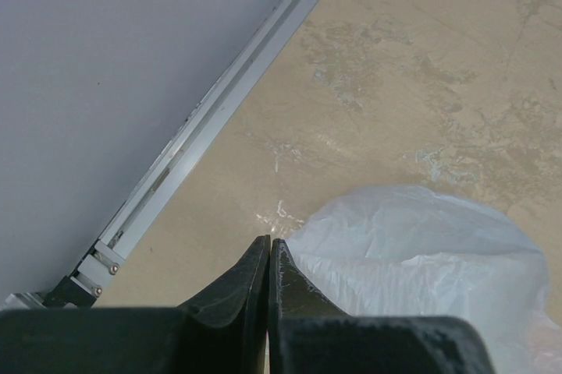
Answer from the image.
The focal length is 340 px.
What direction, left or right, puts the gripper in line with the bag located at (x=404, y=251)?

Right

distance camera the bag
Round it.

29 cm

